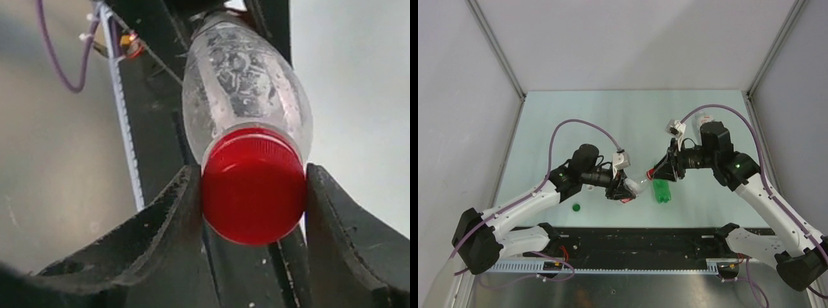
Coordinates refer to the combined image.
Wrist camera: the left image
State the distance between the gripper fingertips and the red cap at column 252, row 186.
0.009m

